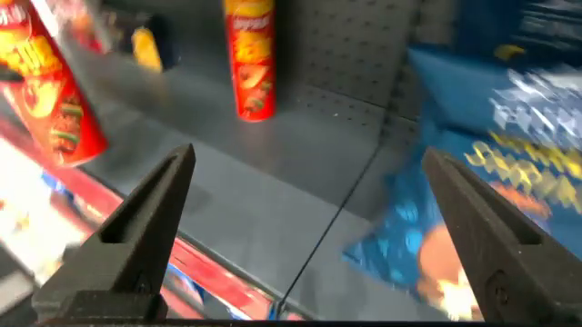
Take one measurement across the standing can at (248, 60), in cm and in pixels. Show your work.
Physical span ≈ 6.5 cm
Opposite edges: (230, 61), (274, 60)
Span in pixels = sqrt((274 - 230)^2 + (61 - 60)^2) = 44 px
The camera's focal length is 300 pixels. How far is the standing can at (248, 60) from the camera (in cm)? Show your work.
Distance from the camera = focal length * physical span / span in pixels = 300 * 6.5 / 44 = 44.3 cm
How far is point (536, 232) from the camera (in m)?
0.078
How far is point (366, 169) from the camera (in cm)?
39.7
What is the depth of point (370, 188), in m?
0.379
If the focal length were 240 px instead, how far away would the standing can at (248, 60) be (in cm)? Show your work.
Distance from the camera = focal length * physical span / span in pixels = 240 * 6.5 / 44 = 35.5 cm
